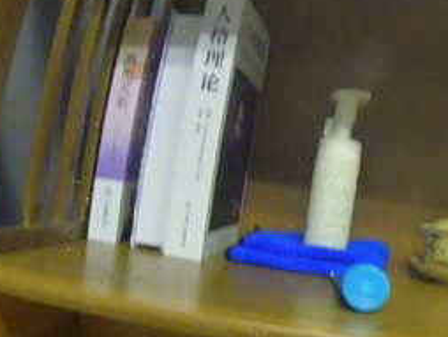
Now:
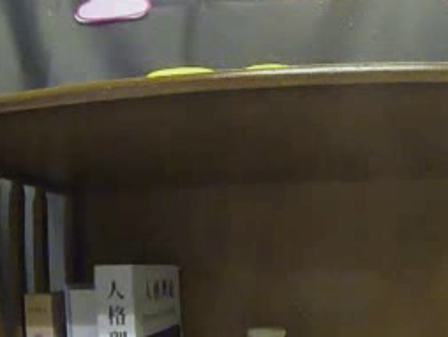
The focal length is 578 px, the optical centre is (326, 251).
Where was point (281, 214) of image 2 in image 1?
[378, 18]
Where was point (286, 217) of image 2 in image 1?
[382, 22]
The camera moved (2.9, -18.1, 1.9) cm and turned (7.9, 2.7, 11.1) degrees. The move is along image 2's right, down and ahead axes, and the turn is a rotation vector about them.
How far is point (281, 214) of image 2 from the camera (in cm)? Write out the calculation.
Match in image 1: (378, 18)
Lens distortion: too large to triangulate
Estimated depth ≈ 64.9 cm
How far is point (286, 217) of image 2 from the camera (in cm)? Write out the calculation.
Match in image 1: (382, 22)
Lens distortion: too large to triangulate
Estimated depth ≈ 64.9 cm
